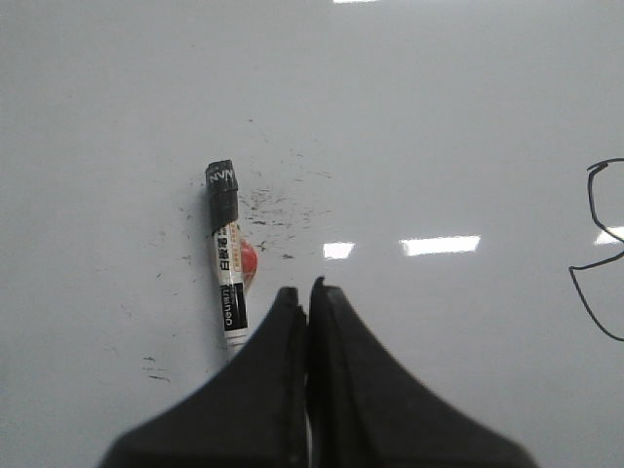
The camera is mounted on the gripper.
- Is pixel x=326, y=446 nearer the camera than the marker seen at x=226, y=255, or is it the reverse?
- Pixel x=326, y=446
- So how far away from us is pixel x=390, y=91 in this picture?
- 351 mm
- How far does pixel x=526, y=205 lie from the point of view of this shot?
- 343 mm
